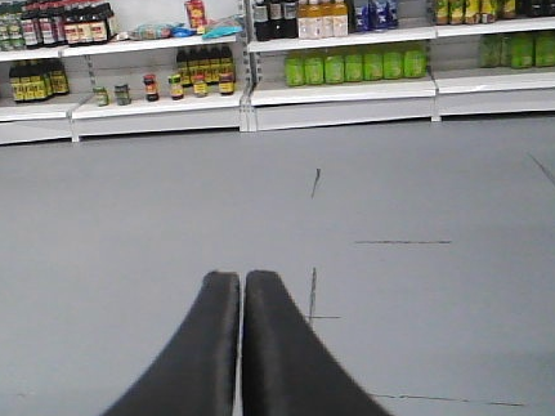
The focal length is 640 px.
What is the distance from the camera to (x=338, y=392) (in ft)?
0.295

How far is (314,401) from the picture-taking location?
0.075 meters

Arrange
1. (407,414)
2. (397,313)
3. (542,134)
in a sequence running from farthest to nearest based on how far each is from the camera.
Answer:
1. (542,134)
2. (397,313)
3. (407,414)

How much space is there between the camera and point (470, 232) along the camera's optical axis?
2.073 meters

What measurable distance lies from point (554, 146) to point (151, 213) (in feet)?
5.296

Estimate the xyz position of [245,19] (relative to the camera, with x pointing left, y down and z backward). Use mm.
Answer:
(165, -962, -3195)

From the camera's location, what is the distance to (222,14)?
10.692 ft

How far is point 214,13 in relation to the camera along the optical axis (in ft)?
10.692

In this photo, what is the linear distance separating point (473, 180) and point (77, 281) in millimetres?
1430

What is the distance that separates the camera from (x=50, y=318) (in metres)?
1.818

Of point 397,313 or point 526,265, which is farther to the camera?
point 526,265

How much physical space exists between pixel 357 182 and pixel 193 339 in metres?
2.374

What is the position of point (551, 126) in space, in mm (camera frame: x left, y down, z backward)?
(-1173, -352, -2806)

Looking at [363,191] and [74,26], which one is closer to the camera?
[363,191]

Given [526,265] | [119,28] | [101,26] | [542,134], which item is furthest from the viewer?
[119,28]

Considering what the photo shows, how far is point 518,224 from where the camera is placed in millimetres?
2060

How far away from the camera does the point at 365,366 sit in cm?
145.2

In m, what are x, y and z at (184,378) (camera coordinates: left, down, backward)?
(0.013, 0.024, -0.091)

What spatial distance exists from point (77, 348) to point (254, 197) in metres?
0.922

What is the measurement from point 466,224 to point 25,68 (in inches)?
95.47

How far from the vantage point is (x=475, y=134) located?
110.23 inches

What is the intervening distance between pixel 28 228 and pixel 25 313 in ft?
1.947

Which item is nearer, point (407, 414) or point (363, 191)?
point (407, 414)
